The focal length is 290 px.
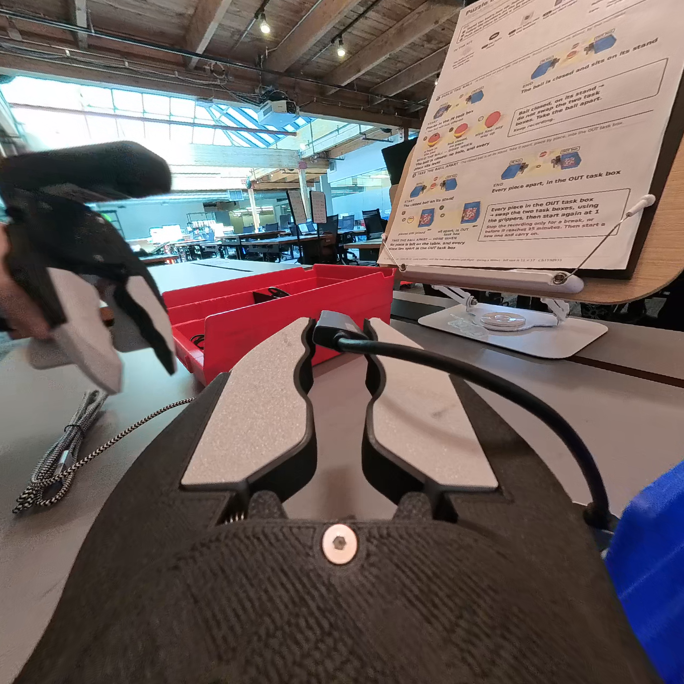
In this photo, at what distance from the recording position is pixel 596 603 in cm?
4.7

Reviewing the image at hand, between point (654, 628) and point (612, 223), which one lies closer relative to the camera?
point (654, 628)

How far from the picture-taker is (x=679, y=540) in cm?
7.8

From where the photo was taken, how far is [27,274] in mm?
178

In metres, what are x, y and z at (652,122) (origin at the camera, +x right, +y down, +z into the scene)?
(0.282, -0.199, 0.267)

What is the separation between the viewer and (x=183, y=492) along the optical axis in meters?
0.06

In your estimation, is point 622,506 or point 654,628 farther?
point 622,506

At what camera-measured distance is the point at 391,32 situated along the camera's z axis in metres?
4.28

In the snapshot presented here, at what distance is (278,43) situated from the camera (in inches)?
170.78

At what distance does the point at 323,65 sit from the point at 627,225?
21.552 feet

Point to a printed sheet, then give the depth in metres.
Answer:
(529, 151), 0.338 metres

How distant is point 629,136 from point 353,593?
1.391 ft

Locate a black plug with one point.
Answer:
(330, 323)

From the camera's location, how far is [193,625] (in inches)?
1.63

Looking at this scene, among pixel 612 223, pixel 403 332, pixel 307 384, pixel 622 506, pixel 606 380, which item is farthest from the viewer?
pixel 403 332

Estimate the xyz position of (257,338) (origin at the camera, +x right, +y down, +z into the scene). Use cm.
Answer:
(-8.9, -0.4, 30.7)

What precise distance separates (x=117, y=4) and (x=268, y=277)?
17.329 ft

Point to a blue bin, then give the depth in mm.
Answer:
(655, 557), 77 mm

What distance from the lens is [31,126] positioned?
4.64 m

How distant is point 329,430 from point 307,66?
662.6cm
